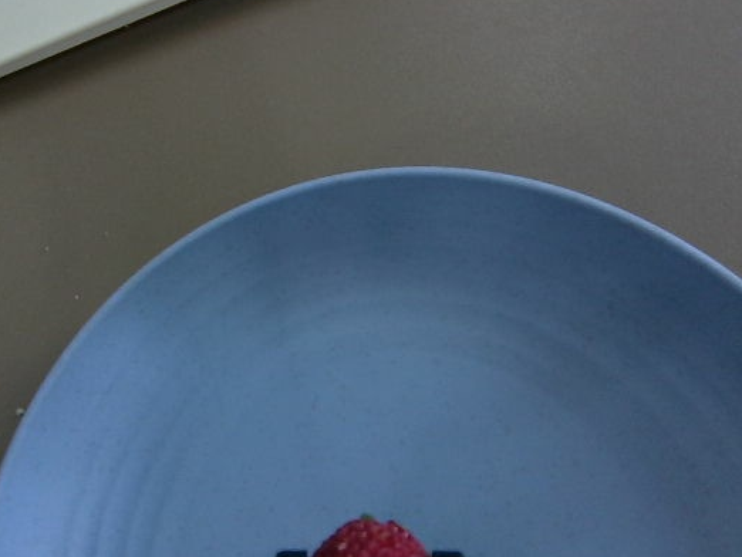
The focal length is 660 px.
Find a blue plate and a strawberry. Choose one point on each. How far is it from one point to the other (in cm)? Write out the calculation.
Blue plate: pixel (486, 360), depth ≈ 18.2 cm
Strawberry: pixel (366, 544), depth ≈ 13.0 cm
Difference across the image ≈ 4.6 cm
Depth difference = 18.2 - 13.0 = 5.2 cm
Total distance = √(difference across the image² + depth difference²) = √(4.6² + 5.2²) = 6.9 cm
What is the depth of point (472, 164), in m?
0.206
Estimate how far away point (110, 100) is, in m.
0.250
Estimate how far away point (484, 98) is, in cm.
21.2
